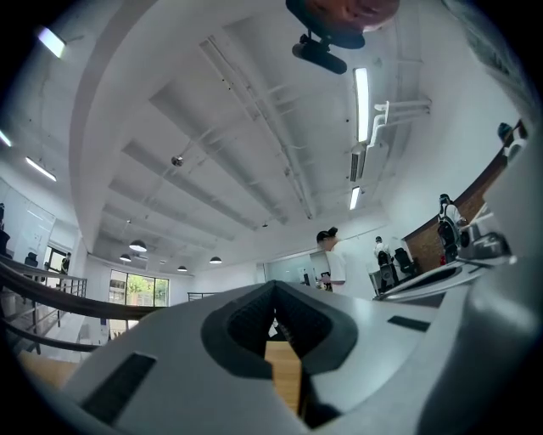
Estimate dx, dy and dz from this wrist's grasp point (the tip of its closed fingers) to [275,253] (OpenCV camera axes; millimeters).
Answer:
(145, 1355, 4828)

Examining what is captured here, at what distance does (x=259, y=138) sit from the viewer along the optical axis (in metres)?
2.14

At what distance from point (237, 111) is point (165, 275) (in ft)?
23.63

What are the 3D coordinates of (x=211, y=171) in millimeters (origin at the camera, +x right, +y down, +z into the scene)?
(-1394, -1095, 2725)

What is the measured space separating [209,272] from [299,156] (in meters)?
6.02

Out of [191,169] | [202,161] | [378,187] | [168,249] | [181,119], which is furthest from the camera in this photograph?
[168,249]

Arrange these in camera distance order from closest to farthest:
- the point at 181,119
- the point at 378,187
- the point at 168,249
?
the point at 181,119 < the point at 378,187 < the point at 168,249

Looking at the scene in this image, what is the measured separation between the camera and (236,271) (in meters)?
5.28

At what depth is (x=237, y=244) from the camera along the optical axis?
5675 mm

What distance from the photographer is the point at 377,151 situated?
216.1cm

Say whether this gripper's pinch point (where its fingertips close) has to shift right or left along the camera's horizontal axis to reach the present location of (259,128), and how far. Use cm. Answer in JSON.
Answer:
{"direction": "left", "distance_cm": 20.8}

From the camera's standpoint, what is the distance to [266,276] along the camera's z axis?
555.5 centimetres

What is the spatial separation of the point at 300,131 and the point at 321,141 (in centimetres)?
50.4

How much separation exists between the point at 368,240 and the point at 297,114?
4.21 m

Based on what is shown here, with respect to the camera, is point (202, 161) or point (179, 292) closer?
point (202, 161)

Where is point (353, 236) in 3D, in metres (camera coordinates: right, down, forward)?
(2.812, 0.638, 3.928)

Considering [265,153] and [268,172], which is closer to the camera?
[265,153]

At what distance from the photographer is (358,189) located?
2.70 meters

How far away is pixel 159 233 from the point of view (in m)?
3.87

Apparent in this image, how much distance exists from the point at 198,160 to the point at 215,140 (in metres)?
0.66

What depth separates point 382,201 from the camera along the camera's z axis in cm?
374.7

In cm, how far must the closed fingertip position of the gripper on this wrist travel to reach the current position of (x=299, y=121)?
247.1

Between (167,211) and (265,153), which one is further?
(167,211)

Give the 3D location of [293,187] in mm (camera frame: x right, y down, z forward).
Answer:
(549, -779, 3157)

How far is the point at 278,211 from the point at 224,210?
186.2 cm

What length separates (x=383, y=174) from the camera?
108.91 inches

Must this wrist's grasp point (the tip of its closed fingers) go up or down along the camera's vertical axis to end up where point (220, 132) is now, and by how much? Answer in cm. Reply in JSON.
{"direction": "up", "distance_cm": 158.7}
